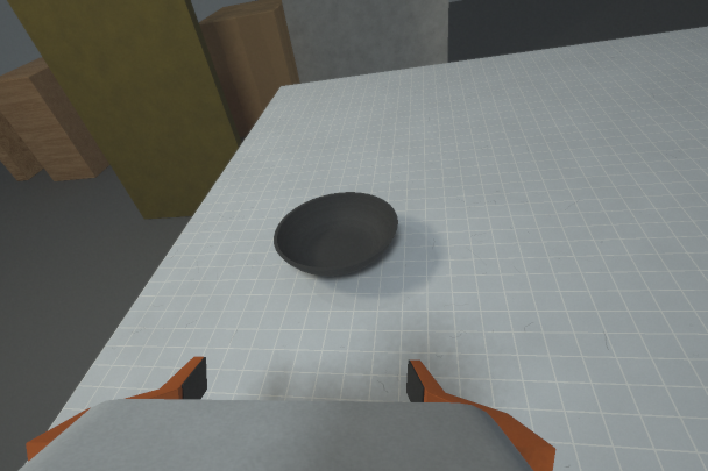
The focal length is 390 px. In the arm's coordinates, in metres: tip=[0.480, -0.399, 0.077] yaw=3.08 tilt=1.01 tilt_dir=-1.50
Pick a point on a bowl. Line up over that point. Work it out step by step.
Bowl: pixel (335, 233)
Where the gripper would land if lowered straight down: (340, 453)
Offset right in the image ≈ 0.000 m
Offset up in the image ≈ 0.184 m
Image right, in the arm's axes = (cos(yaw), sin(yaw)) = (cos(3.08), sin(3.08)) = (-0.998, 0.062)
Image up, in the arm's axes = (-sin(yaw), cos(yaw)) = (-0.062, -0.998)
Move = offset right × image right + offset up × image up = 0.000 × (-0.998, 0.062) + 0.184 × (-0.062, -0.998) = (-0.011, -0.184) m
Goal = tip + move = (0.480, -0.399) + (-0.011, -0.184) = (0.469, -0.583) m
Length of the move = √((-0.011)² + (-0.184)²) = 0.184 m
Lined up to begin with (within 0.02 m)? 0.184 ≥ 0.02, so no
